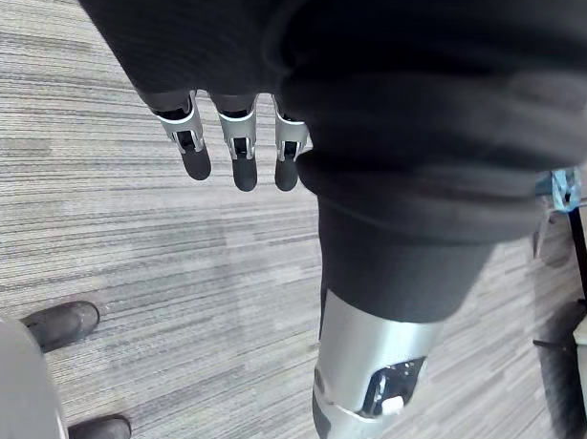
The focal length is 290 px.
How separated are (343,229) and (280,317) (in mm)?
652

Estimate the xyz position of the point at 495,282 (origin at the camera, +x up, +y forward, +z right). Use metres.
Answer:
(-0.269, 1.221, 0.865)

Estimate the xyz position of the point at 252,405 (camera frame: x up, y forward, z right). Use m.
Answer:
(-0.399, 0.616, -0.087)

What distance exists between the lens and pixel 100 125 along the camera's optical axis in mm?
548

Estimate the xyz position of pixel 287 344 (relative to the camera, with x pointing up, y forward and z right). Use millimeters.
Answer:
(-293, 675, -14)

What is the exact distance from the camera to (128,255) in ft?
1.774

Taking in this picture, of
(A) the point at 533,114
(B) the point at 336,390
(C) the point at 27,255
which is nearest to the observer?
(A) the point at 533,114

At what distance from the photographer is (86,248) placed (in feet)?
1.680

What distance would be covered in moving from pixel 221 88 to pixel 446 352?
3.815 feet

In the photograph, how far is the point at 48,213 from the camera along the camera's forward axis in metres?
0.494

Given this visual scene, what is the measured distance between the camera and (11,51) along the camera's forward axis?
49.6cm

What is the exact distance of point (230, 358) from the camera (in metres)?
0.607

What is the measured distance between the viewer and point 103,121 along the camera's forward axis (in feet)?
1.810

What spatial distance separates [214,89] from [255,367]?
66.5 centimetres

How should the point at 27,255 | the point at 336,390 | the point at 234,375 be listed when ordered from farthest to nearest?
the point at 234,375, the point at 27,255, the point at 336,390

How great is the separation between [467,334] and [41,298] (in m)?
1.237

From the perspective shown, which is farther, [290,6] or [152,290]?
[152,290]

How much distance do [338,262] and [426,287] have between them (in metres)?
0.021

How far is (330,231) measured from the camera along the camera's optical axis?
2.71 inches

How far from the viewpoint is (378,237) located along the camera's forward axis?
0.203ft

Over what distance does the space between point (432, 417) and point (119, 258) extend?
1.000 meters

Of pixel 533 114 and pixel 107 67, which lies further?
pixel 107 67

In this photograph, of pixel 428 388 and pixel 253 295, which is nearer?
pixel 253 295
